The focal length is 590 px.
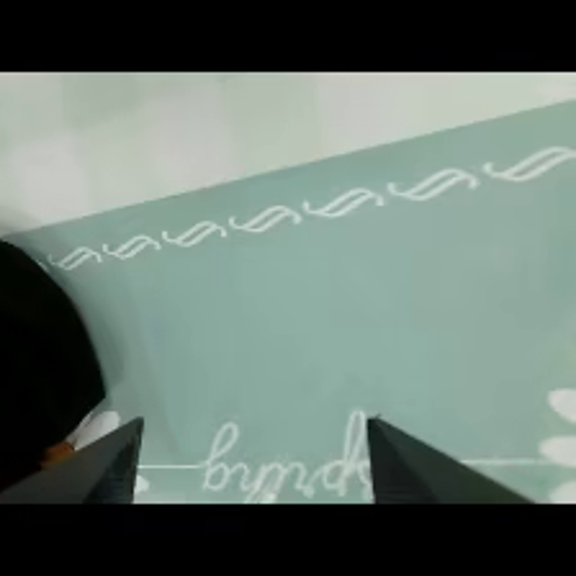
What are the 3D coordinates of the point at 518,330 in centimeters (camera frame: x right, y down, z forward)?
(10.7, 0.4, 23.6)

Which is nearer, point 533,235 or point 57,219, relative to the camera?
point 533,235

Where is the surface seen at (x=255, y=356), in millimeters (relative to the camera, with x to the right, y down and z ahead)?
(3, 17, 285)

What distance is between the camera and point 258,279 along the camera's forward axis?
27.2 centimetres

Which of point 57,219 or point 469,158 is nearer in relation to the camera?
point 469,158

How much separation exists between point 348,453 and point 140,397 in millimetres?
116

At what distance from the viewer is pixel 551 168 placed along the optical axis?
21.4cm

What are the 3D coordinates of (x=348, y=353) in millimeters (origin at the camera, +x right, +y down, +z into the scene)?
(44, 15, 266)

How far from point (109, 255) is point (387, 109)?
152mm

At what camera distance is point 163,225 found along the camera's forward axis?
0.28 m

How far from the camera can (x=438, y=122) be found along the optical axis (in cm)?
22.4

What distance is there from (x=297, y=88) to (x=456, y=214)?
0.08m

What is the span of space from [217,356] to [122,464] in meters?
0.13

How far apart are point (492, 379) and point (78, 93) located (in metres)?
0.23

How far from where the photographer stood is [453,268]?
23.8 cm

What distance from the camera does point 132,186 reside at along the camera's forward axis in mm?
282

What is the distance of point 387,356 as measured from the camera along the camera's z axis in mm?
260

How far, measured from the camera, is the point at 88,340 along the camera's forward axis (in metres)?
0.32

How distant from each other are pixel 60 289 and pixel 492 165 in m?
0.22

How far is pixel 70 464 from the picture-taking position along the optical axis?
152mm
